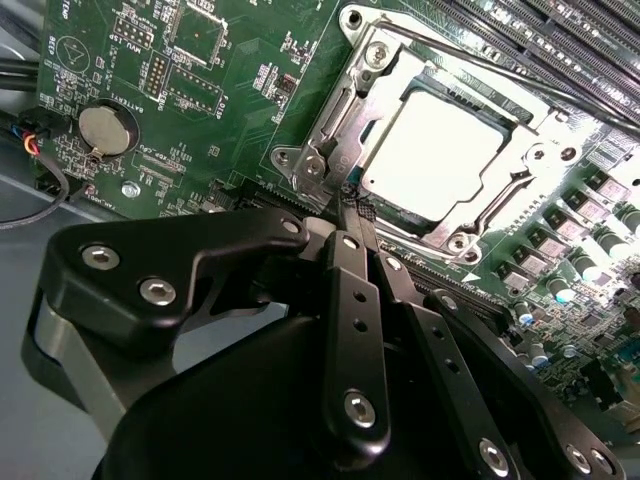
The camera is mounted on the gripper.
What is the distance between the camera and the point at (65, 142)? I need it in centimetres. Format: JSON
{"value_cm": 16.4}
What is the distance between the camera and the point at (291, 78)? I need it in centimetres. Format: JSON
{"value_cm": 14.3}
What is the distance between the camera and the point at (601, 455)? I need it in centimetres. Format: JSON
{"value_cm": 8.3}
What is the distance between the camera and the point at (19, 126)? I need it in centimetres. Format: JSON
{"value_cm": 14.3}
